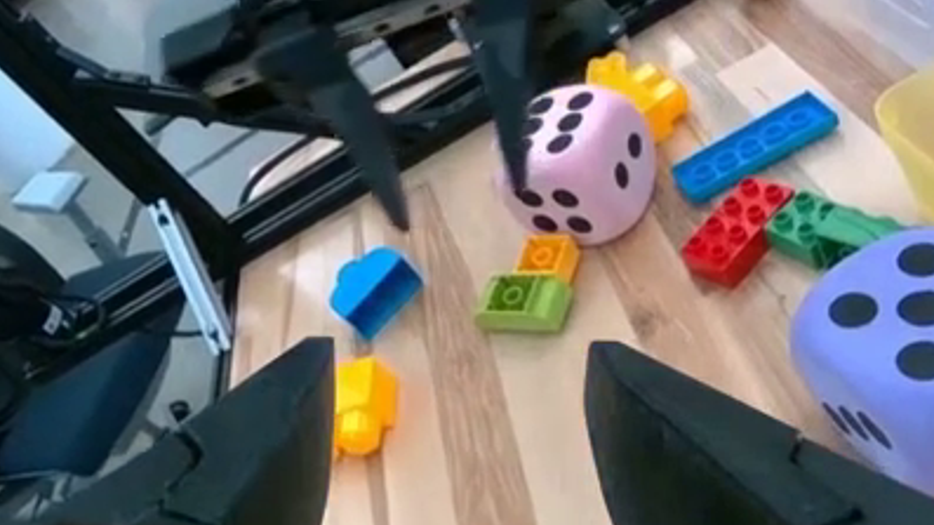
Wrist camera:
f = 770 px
Which direction, left or right as seen in the image, should the blue block @ 801,121 be nudged to get it farther from the yellow block @ 368,387?

right

If the photo is trimmed a little at a time from the top, which of the yellow block @ 368,387 or the pink die @ 591,151 gets cut off first?

the pink die

If you scanned the image starting at its left edge, which would you reach last, the blue block @ 801,121 or the pink die @ 591,151?

the blue block

If my eyes are on the yellow block @ 368,387 and I'm where the camera is, should I glance right or left to spot the pink die @ 591,151?

right

